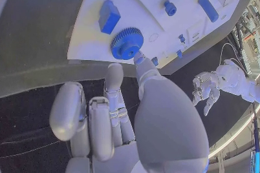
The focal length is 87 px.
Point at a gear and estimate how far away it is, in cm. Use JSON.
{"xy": [127, 42], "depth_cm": 12.5}
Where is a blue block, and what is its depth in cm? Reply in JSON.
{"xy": [108, 16], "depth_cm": 6.5}
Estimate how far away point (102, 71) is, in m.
0.208
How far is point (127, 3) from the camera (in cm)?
8.3
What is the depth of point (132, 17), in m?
0.106
